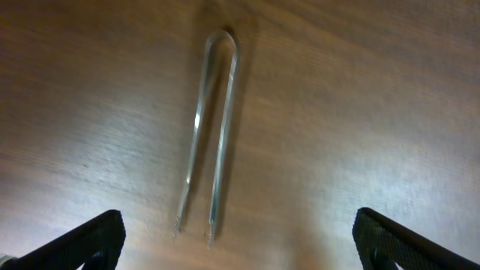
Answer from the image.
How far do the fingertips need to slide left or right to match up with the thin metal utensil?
14 millimeters to the left
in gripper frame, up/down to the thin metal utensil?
60 millimeters up
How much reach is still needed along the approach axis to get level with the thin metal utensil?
120 millimeters
